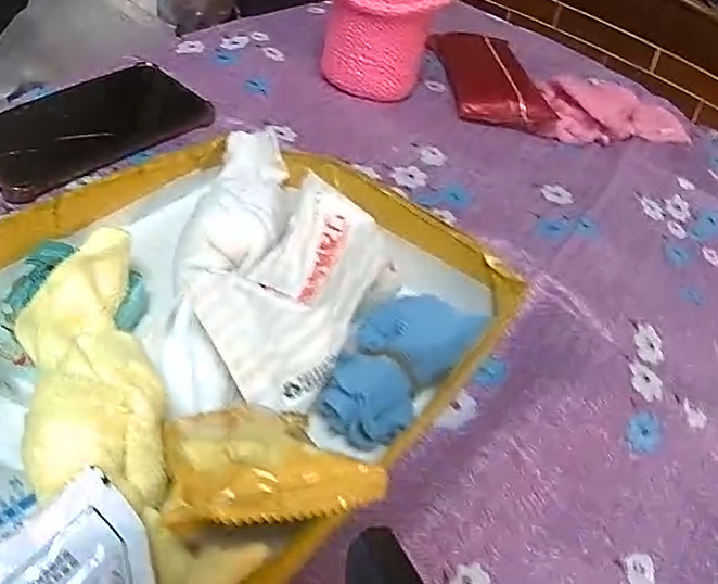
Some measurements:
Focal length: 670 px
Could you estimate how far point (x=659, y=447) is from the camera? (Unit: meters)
0.300

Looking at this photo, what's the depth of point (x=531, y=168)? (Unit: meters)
0.479

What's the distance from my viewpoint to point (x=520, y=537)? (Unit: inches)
9.7

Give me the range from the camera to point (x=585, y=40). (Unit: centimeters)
113.4

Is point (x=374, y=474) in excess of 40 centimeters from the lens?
nope

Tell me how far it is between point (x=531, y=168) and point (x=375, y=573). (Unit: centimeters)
42.1

